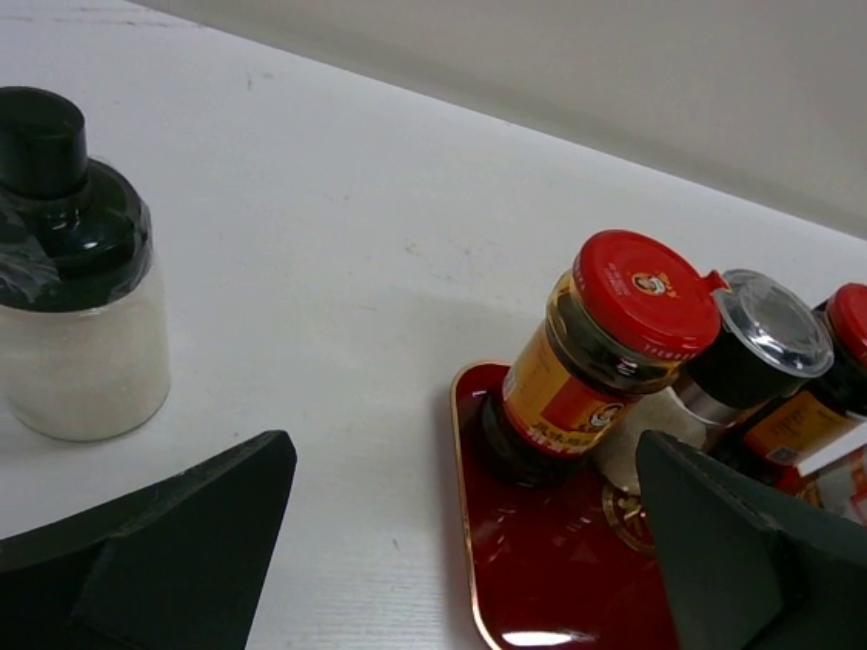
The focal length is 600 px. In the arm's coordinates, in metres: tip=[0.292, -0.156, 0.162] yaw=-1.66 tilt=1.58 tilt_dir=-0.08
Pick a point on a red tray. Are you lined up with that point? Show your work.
Red tray: pixel (565, 586)
Spot straight below the gripper: (339, 628)
Gap right in the picture ≈ 0.109 m
Gap up in the picture ≈ 0.032 m
Picture right, in the arm's axes = (cos(yaw), sin(yaw)) = (cos(-1.66), sin(-1.66)) = (-0.089, -0.996)
Picture up, in the arm's axes = (-sin(yaw), cos(yaw)) = (0.996, -0.089)
Move = gap right · picture right + gap up · picture up = 0.109 · (-0.089, -0.996) + 0.032 · (0.996, -0.089) = (0.022, -0.111) m
Target = tip + move = (0.292, -0.156) + (0.022, -0.111) = (0.314, -0.267) m
Distance to move = √(0.022² + (-0.111)²) = 0.113 m
Lined up (within 0.02 m)? 0.113 ≥ 0.02, so no
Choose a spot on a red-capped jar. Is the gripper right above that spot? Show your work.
Red-capped jar: pixel (632, 311)
Spot straight below the gripper: (339, 628)
Gap right in the picture ≈ 0.069 m
Gap up in the picture ≈ 0.082 m
Picture right, in the arm's axes = (cos(yaw), sin(yaw)) = (cos(-1.66), sin(-1.66)) = (-0.089, -0.996)
Picture up, in the arm's axes = (-sin(yaw), cos(yaw)) = (0.996, -0.089)
Move = gap right · picture right + gap up · picture up = 0.069 · (-0.089, -0.996) + 0.082 · (0.996, -0.089) = (0.076, -0.076) m
Target = tip + move = (0.292, -0.156) + (0.076, -0.076) = (0.368, -0.232) m
Distance to move = √(0.076² + (-0.076)²) = 0.107 m
Lined up (within 0.02 m)? 0.107 ≥ 0.02, so no
